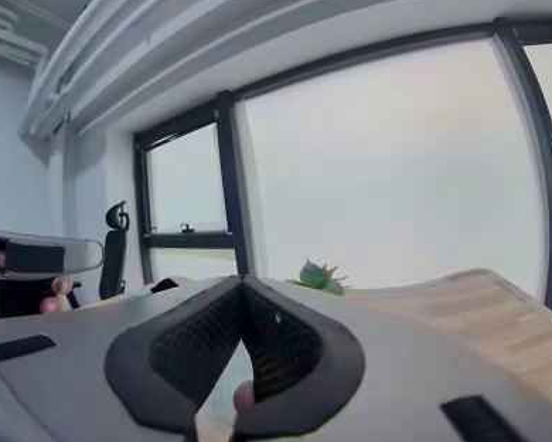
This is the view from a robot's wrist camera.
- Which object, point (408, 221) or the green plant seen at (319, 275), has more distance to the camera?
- Between point (408, 221) and the green plant seen at (319, 275), the one lying at greater depth is point (408, 221).
